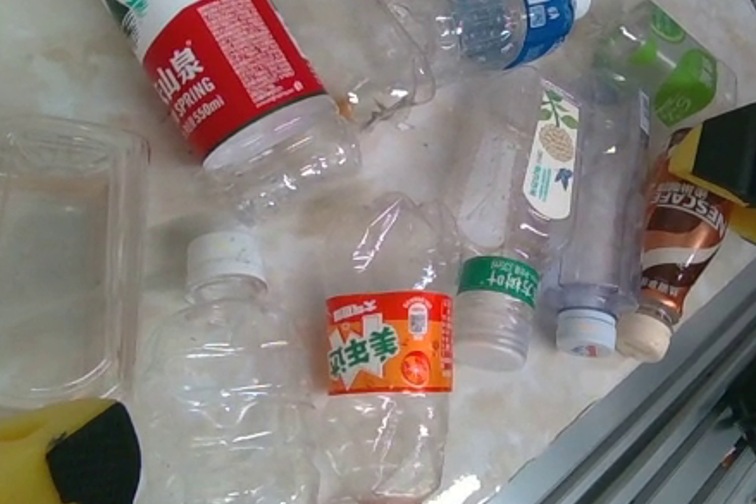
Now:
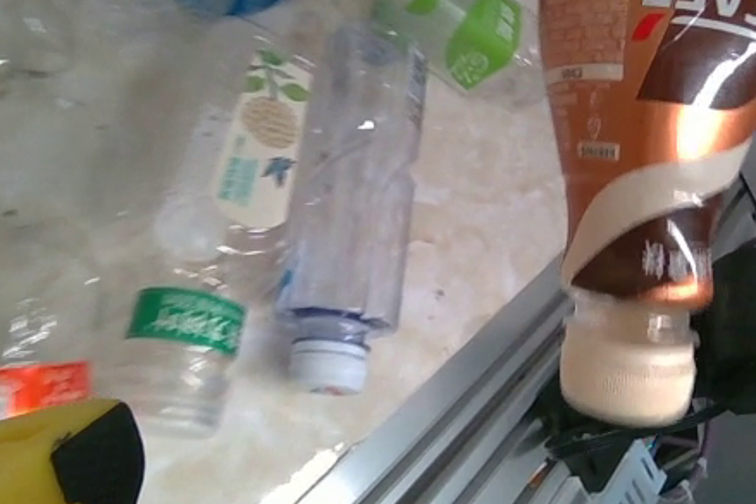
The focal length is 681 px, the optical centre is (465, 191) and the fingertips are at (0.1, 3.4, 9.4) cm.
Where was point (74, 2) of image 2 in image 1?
[437, 55]
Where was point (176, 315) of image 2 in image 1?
[502, 275]
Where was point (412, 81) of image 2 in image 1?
[643, 117]
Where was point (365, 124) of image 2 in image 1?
[611, 149]
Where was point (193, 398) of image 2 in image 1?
[515, 334]
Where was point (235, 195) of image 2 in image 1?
[539, 193]
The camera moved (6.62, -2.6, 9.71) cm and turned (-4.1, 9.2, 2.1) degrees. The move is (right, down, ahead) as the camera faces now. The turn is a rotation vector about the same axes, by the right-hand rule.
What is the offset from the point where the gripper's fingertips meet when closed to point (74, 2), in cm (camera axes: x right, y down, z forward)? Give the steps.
In image 1: (437, 55)
Lens distortion: small
Without the rotation = (437, 55) rotated by (4.1, -9.2, -2.1) degrees = (318, 3)
Disparity in x = 318 - 74 = 244 px
Pixels from centre = 318 - 465 = -147 px
Depth = (focal length × move right - pixels from centre × move ahead) / disparity = (681 × 6.62 - (-147) × 9.71) / 244 = (4508.22 - (-1427.37)) / 244 = 5935.59 / 244 = 24.3 cm
Right of the camera ≈ -14.1 cm
Down from the camera ≈ -6.8 cm
Offset = (right, down, depth) - fingertips = (-14.1, -6.8, 24.3) - (0.1, 3.4, 9.4) = (-14.2, -10.2, 14.9) cm
Is that point where the fingertips would close? no
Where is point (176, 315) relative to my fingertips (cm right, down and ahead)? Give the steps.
In image 1: (502, 275)
Lens distortion: small
Without the rotation = (502, 275) rotated by (4.1, -9.2, -2.1) degrees = (395, 227)
Disparity in x = 395 - 176 = 219 px
Pixels from centre = 395 - 465 = -70 px
Depth = (focal length × move right - pixels from centre × move ahead) / disparity = (681 × 6.62 - (-70) × 9.71) / 219 = (4508.22 - (-679.7)) / 219 = 5187.92 / 219 = 23.7 cm
Right of the camera ≈ -10.2 cm
Down from the camera ≈ 4.4 cm
Offset = (right, down, depth) - fingertips = (-10.2, 4.4, 23.7) - (0.1, 3.4, 9.4) = (-10.3, 1.0, 14.3) cm
Is that point where the fingertips would close? no
